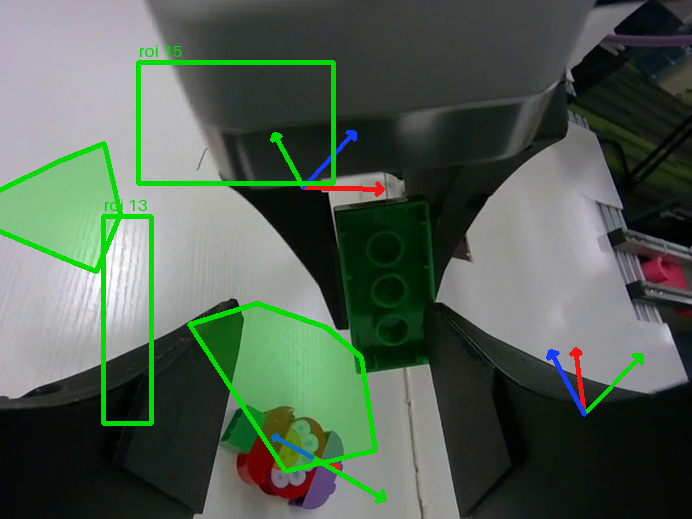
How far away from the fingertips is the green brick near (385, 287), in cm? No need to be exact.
2
